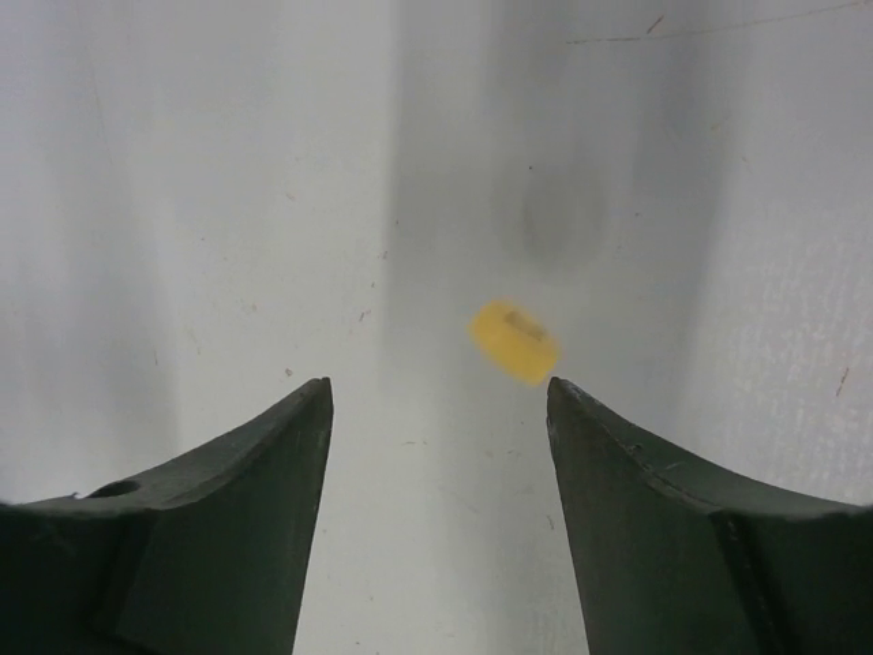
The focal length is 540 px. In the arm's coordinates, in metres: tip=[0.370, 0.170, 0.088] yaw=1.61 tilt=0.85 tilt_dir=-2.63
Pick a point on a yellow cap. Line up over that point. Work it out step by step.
Yellow cap: at (505, 330)
Where the gripper would land: (523, 348)
Offset right in the image: about -0.007 m
Offset up in the image: about 0.007 m
Image right, in the arm's axes = (cos(yaw), sin(yaw)) = (cos(1.61), sin(1.61)) = (-0.039, 0.999)
Image up, in the arm's axes = (-sin(yaw), cos(yaw)) = (-0.999, -0.039)
Move = offset right * image right + offset up * image up = -0.007 * (-0.039, 0.999) + 0.007 * (-0.999, -0.039) = (-0.007, -0.007) m
Goal = tip + move = (0.370, 0.170) + (-0.007, -0.007) = (0.363, 0.163) m
Distance to move = sqrt((-0.007)^2 + (-0.007)^2) = 0.010 m
Lined up before the move (within 0.02 m)? 0.010 < 0.02, so yes
